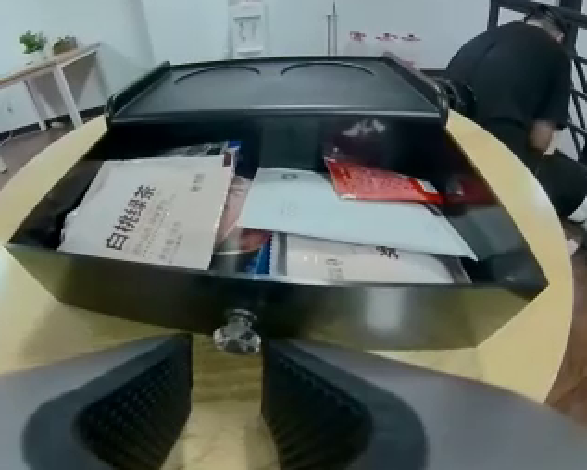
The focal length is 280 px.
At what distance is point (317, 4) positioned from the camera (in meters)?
2.079

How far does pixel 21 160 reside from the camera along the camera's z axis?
159.5 centimetres

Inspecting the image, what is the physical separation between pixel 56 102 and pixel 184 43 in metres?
1.484

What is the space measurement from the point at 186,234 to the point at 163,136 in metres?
0.092

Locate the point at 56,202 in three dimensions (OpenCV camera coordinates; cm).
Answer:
(-13.5, -1.6, 12.4)

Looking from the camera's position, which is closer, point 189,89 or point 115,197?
point 115,197

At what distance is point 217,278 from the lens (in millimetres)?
104

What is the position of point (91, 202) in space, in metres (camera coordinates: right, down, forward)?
(-0.116, -0.017, 0.134)

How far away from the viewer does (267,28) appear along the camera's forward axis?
6.917 ft

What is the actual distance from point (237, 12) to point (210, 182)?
7.928 feet

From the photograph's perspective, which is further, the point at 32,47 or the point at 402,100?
the point at 32,47

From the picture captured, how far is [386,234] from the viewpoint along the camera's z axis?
14.2 cm

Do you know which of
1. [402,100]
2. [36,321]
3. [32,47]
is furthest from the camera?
[32,47]

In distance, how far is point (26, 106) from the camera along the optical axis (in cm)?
182.9

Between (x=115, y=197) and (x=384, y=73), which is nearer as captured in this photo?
(x=115, y=197)

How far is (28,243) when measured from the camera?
4.29 inches

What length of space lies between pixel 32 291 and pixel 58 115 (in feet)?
10.291

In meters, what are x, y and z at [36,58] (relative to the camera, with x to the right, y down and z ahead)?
(-2.099, -1.491, 1.420)

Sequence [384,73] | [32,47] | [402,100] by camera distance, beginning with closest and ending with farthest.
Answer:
1. [402,100]
2. [384,73]
3. [32,47]

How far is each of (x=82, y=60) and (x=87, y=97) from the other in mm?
380

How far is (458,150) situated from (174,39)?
255.9cm

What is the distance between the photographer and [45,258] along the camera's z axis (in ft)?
0.344

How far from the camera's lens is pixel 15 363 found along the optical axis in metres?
0.102
